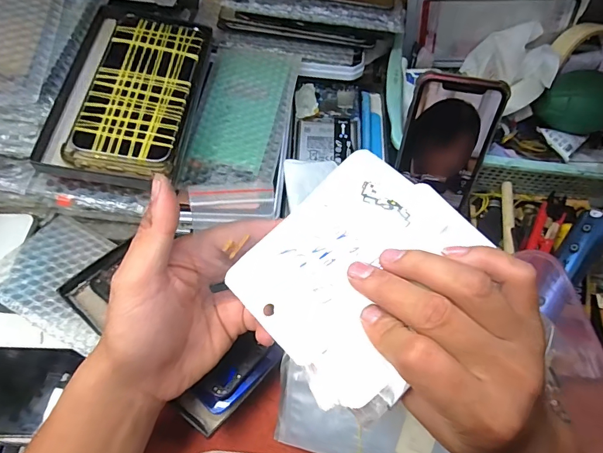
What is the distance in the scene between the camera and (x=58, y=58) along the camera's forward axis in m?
0.34

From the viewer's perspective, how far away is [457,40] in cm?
46.9

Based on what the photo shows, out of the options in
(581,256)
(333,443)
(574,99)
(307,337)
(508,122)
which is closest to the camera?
(307,337)

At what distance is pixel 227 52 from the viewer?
0.42 meters

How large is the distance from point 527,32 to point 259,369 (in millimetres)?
416

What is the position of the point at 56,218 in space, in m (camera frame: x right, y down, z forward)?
(-0.224, -0.006, 0.395)

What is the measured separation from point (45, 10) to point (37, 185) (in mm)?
143

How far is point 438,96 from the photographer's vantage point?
0.34 meters

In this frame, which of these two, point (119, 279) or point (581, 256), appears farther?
point (581, 256)

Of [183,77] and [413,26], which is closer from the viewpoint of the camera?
[183,77]

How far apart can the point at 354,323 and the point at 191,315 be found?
110 millimetres

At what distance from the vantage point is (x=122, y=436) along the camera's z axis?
0.25m

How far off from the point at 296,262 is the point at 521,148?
328mm

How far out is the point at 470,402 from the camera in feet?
0.58

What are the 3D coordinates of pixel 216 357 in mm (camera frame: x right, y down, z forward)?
(-58, 90, 284)

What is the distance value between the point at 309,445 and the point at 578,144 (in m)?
0.40

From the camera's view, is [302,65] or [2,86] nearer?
[2,86]

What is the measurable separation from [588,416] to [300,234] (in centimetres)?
27.6

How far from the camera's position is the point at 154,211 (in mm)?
239

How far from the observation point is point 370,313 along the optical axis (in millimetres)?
221

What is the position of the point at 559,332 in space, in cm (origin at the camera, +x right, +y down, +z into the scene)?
(22.4, 9.2, 34.0)

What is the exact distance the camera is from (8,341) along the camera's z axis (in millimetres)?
361

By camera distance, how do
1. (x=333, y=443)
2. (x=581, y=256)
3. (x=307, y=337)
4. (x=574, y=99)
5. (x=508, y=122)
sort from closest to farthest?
(x=307, y=337)
(x=333, y=443)
(x=581, y=256)
(x=574, y=99)
(x=508, y=122)
